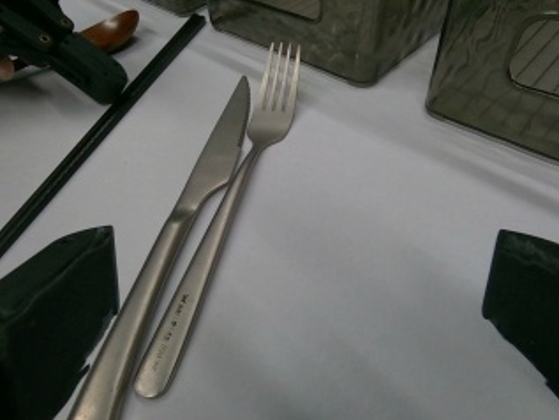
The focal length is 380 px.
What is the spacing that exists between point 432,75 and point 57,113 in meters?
0.229

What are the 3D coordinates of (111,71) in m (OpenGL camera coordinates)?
(-0.103, 0.085, -0.231)

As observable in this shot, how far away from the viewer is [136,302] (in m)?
0.149

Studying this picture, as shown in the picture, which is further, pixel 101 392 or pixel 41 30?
pixel 41 30

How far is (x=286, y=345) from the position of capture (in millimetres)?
138

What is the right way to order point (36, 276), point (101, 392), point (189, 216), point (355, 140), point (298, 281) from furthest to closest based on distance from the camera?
point (355, 140) > point (189, 216) > point (298, 281) > point (101, 392) > point (36, 276)

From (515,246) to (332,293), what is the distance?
0.077 metres

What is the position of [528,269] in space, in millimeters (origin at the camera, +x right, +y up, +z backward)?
(50, -12, -79)

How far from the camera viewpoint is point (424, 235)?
0.529 ft

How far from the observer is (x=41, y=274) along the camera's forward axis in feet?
0.207

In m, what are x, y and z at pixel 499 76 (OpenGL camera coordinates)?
(0.098, 0.060, -0.175)

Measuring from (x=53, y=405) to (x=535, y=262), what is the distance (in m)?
0.092

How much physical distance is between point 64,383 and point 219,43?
0.263 m

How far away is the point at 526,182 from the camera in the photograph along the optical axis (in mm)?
175

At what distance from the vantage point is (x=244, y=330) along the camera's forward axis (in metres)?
0.142

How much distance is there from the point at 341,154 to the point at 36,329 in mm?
161

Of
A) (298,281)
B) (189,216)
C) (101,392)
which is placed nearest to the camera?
(101,392)

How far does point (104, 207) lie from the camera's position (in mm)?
188

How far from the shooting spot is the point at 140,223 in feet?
0.587

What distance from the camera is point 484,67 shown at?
6.99 inches

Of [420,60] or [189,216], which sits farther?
[420,60]

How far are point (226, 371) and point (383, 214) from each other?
92mm

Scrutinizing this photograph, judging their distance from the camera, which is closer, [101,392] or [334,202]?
[101,392]
